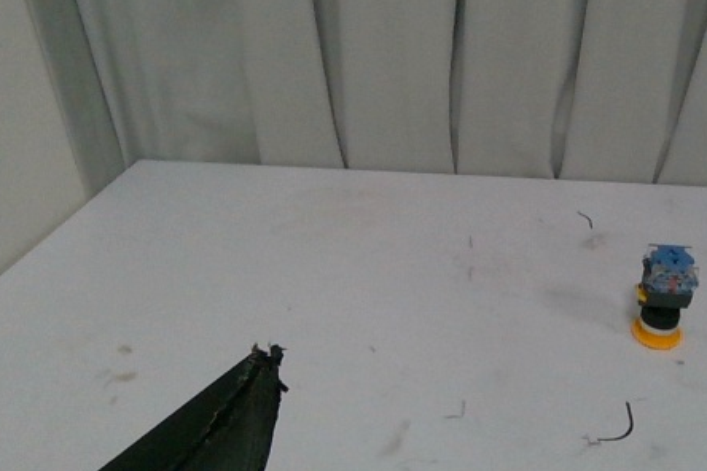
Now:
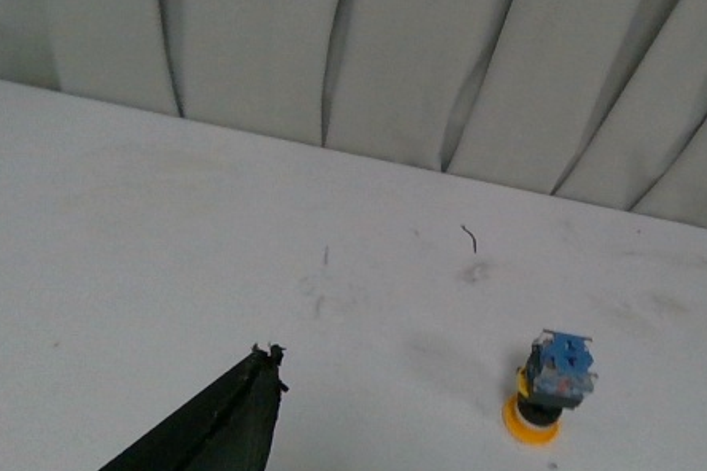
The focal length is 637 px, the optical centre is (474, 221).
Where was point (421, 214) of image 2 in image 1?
[542, 208]
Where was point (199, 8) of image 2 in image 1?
[354, 77]
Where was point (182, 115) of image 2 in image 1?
[346, 167]
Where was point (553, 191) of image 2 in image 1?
[654, 179]
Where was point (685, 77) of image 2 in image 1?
out of view
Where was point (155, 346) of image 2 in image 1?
[355, 305]
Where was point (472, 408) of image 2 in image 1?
[604, 328]
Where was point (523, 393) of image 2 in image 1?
[642, 299]
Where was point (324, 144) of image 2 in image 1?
[456, 170]
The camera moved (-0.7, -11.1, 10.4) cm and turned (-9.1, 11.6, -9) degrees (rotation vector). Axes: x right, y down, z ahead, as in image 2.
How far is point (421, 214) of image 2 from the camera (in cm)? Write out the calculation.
Match in image 1: (542, 208)
Lens distortion: small
Corrected for the turn = (542, 208) rotated by (9.1, -11.6, 9) degrees = (422, 107)
Disparity in y = 107 − 214 = -107 px
Pixels from centre = 107 − 221 = -114 px
Depth = (focal length × move down − pixels from centre × move ahead) / disparity = (637 × (-11.1) − (-114) × 10.4) / (-107) = (-7070.7 − (-1185.6)) / (-107) = -5885.1 / (-107) = 55.0 cm
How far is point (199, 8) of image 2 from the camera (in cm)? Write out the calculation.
Match in image 1: (354, 77)
Lens distortion: small
Corrected for the turn = (354, 77) rotated by (9.1, -11.6, 9) degrees = (239, -77)
Disparity in y = -77 − 8 = -85 px
Pixels from centre = -77 − 221 = -298 px
Depth = (focal length × move down − pixels from centre × move ahead) / disparity = (637 × (-11.1) − (-298) × 10.4) / (-85) = (-7070.7 − (-3099.2)) / (-85) = -3971.5 / (-85) = 46.7 cm
